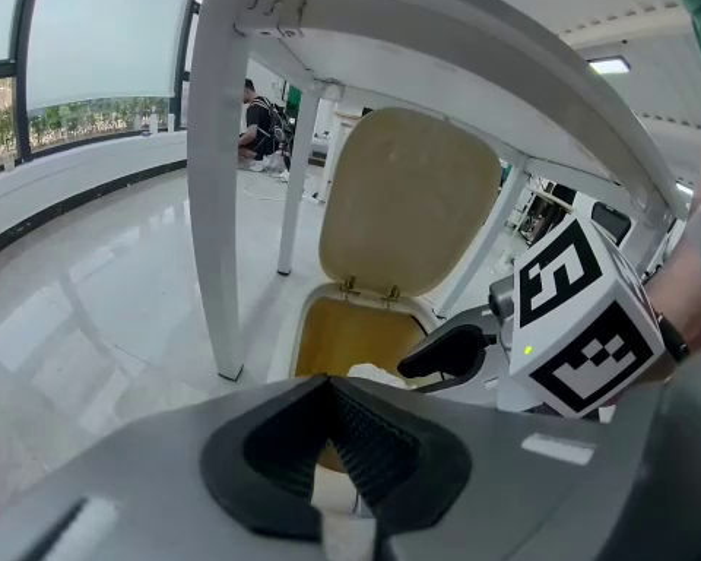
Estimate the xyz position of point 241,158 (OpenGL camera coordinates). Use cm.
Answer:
(-130.9, 150.9, -228.6)

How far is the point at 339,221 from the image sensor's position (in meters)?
0.265

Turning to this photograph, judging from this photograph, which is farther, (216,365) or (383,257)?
(216,365)

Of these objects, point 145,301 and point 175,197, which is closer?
point 145,301

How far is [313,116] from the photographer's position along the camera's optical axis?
597 millimetres

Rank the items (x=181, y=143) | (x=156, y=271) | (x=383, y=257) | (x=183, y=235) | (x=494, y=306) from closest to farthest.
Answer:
(x=494, y=306)
(x=383, y=257)
(x=156, y=271)
(x=183, y=235)
(x=181, y=143)

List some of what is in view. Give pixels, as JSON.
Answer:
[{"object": "white worktop", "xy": [443, 9]}]

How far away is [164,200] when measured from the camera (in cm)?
120.9

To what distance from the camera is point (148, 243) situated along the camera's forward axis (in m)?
0.829

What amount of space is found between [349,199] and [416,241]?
100mm

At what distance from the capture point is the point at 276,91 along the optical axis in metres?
2.503

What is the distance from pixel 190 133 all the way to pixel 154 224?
1.212 meters

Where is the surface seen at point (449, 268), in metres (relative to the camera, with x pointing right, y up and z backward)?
(0.136, 0.016, -0.297)

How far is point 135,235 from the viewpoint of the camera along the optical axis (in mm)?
838

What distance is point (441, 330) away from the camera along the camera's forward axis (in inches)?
8.66

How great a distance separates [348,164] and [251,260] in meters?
0.874

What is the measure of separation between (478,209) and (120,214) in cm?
180.2

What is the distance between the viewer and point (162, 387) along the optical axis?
429 mm
